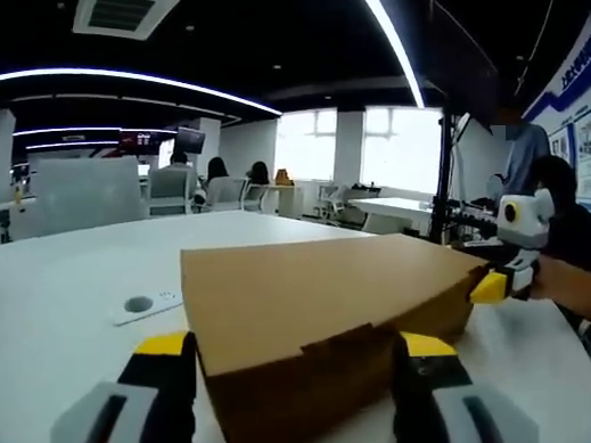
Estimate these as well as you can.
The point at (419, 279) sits 6.7 inches from the camera.
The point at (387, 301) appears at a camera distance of 5.3 inches.
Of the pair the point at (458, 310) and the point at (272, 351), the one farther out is the point at (458, 310).
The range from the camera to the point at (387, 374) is 5.3 inches.
